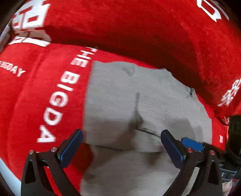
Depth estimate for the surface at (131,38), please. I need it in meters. It's 0.177 metres away.
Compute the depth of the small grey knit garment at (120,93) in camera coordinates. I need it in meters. Depth: 0.182 metres.
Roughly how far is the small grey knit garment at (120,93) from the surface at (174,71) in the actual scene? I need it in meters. Close to 0.184 metres.
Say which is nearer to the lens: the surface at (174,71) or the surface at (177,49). The surface at (177,49), by the look of it.
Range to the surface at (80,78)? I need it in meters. Approximately 0.183 metres.
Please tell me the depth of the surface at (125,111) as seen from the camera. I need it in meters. Maybe 0.173 metres.
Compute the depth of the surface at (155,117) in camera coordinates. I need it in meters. I'd say 0.190 metres.
